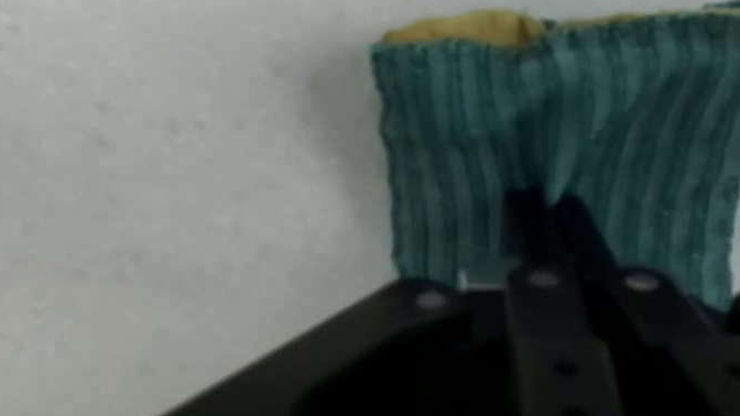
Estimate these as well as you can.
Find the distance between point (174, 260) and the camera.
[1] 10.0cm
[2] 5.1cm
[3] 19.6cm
3
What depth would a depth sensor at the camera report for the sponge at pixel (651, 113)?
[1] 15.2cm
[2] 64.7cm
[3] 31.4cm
1
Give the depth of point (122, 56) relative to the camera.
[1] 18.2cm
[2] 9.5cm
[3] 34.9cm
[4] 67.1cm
1
